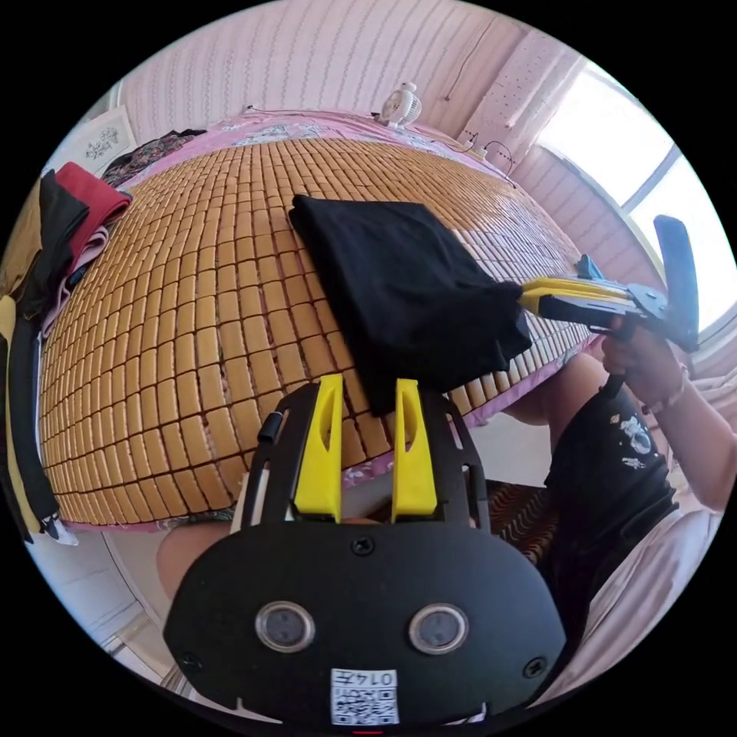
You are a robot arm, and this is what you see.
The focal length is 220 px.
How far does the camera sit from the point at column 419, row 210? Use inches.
11.8 in.
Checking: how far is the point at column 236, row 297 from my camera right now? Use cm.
17.9 cm.
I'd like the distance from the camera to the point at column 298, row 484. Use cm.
6.5 cm.
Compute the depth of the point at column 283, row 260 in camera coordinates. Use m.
0.206 m.
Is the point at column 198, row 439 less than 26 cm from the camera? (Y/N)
Y.
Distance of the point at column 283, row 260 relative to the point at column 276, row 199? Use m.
0.147 m.
